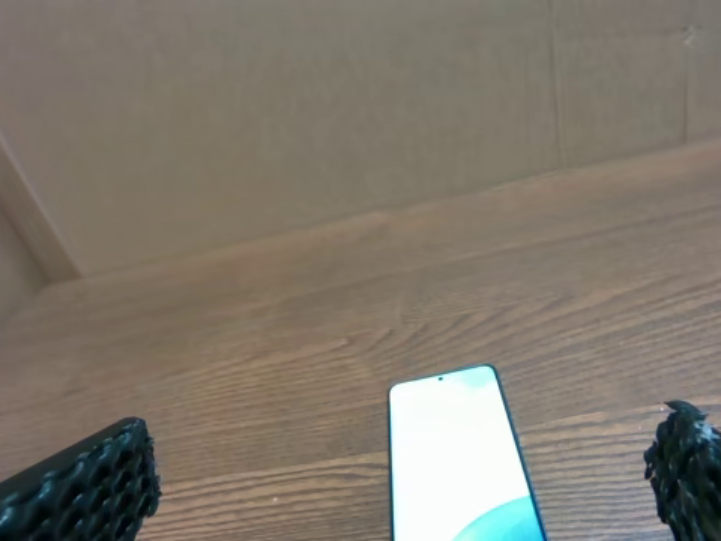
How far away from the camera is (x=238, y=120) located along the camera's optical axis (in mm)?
588

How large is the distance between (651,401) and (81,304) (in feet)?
2.066

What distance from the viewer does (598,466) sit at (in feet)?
0.821

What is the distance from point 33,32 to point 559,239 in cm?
60.7

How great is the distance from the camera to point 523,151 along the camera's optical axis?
0.576 meters

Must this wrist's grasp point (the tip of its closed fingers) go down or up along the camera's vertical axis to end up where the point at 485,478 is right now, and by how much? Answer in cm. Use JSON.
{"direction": "down", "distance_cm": 7.6}

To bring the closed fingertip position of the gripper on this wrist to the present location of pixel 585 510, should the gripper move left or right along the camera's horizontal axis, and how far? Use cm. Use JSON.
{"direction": "right", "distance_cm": 10.7}

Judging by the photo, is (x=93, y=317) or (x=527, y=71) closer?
(x=527, y=71)

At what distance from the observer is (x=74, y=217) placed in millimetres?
666

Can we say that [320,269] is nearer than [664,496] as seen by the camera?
No

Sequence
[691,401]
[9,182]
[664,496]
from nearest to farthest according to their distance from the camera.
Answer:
[664,496] < [691,401] < [9,182]

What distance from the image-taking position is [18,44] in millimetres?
567

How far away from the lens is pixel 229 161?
612mm

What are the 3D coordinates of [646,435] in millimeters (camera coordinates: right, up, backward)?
(157, -90, -257)

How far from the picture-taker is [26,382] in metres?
0.499

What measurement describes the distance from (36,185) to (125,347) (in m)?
0.299

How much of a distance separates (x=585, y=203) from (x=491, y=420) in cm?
30.4

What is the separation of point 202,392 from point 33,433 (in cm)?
15.1

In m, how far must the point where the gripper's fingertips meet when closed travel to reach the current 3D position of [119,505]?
0.046

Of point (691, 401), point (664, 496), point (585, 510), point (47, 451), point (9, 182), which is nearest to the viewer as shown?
point (664, 496)

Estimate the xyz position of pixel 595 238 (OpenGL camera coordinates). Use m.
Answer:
(0.215, 0.030, -0.433)

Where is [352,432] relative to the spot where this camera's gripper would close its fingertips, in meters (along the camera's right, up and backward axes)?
(-0.010, -0.072, -0.226)

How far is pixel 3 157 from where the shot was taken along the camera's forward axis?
0.633 meters

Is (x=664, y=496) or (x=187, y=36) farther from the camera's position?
(x=187, y=36)

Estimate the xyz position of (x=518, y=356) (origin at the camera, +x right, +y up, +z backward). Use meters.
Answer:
(0.111, -0.061, -0.336)

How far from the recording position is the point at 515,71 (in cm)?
53.5

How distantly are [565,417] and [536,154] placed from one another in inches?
15.08
